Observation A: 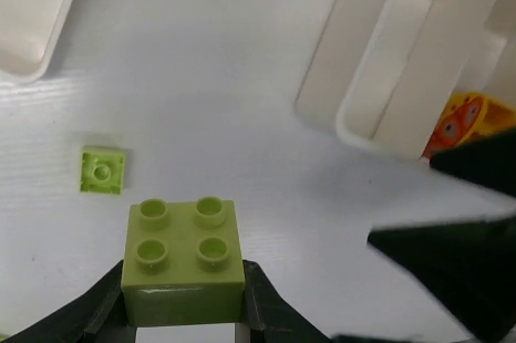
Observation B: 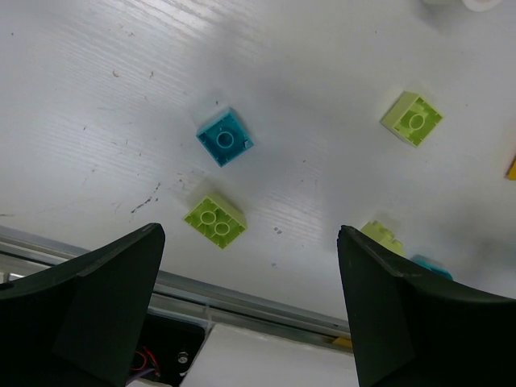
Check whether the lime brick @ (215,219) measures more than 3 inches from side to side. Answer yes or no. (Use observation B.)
No.
